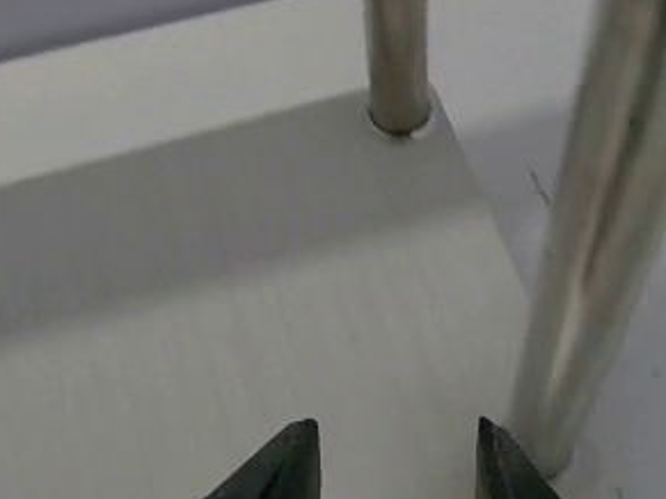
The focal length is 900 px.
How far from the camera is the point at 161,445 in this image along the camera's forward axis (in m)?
0.318

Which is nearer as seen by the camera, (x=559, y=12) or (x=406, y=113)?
(x=406, y=113)

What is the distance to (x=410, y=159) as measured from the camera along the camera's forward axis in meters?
0.374

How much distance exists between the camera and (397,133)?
0.381 metres

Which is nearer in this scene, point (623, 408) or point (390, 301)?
point (390, 301)

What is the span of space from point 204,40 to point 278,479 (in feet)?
1.367

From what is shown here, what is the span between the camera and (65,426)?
0.325m

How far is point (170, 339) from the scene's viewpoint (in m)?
0.339

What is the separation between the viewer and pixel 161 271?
0.355 meters

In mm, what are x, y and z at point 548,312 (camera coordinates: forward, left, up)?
(210, -51, -15)

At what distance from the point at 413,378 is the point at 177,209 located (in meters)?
0.119

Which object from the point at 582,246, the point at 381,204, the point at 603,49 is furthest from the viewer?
the point at 381,204

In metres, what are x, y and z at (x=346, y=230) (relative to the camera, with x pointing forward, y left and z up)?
(0.358, -0.006, 0.007)

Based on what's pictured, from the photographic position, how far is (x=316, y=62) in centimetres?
48.8

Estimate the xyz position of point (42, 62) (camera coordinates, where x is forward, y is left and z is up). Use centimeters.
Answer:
(50.1, 15.1, 9.7)

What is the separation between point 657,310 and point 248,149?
0.197m

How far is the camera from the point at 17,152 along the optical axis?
0.471 meters

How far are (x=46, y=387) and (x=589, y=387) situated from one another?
7.78 inches

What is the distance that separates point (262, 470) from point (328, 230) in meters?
0.244

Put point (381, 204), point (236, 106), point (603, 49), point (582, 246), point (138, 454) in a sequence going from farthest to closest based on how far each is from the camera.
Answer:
point (236, 106)
point (381, 204)
point (138, 454)
point (582, 246)
point (603, 49)

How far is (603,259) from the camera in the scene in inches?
7.07

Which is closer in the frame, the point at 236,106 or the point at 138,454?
the point at 138,454

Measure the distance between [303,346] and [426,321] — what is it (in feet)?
0.153
